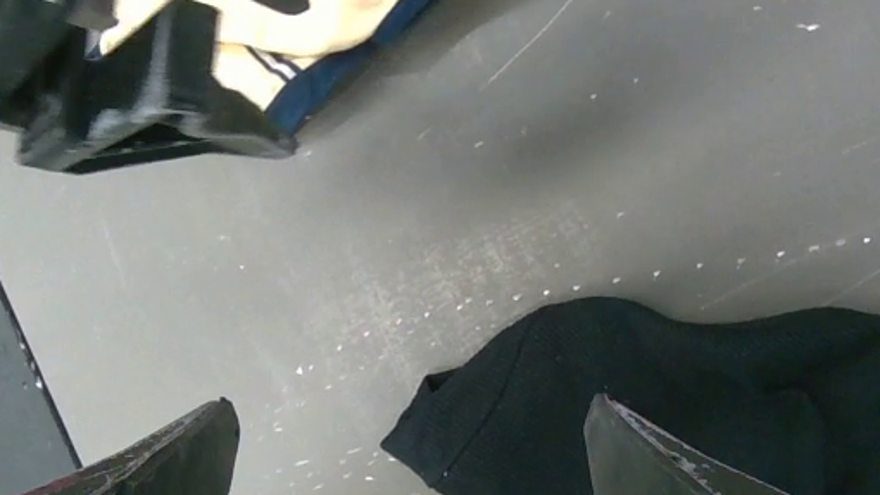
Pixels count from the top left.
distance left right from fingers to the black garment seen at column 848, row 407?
I'd say 14.0 centimetres right.

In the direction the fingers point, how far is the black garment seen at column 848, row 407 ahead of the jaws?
That'd be 3.8 centimetres.

